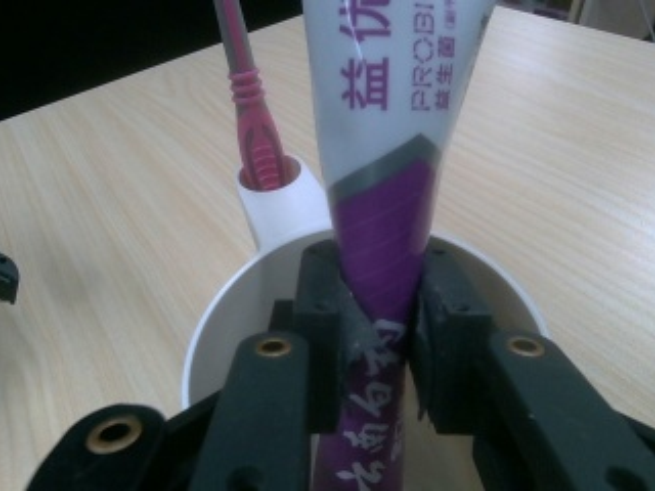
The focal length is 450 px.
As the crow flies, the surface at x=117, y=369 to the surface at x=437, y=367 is 17.7 cm.
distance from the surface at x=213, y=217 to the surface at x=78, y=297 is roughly 8.7 cm
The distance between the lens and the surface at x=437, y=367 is 7.5 cm.
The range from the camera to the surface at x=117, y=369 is 20.5 cm.
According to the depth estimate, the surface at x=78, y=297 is 23.9 cm from the camera.
